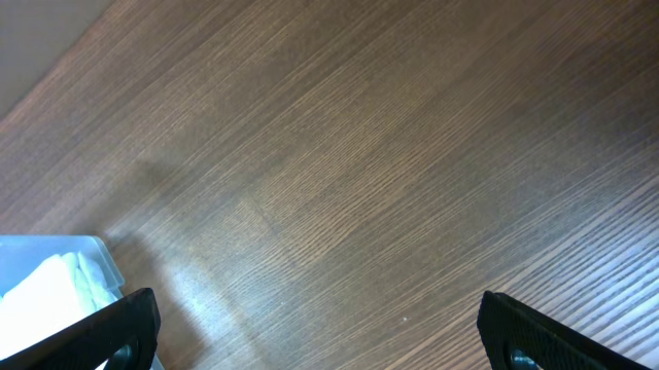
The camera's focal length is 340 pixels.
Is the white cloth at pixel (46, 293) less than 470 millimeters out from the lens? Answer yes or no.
Yes.
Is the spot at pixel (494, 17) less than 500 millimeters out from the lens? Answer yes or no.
Yes.
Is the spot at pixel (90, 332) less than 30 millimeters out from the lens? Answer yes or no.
No.
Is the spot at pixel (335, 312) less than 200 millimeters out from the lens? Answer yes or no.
No.
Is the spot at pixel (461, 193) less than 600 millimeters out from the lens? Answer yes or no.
Yes.
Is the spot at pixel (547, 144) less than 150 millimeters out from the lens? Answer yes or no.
No.
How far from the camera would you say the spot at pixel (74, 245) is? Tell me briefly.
Estimated at 362 millimeters.
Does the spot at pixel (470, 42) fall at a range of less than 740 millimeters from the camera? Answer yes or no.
Yes.
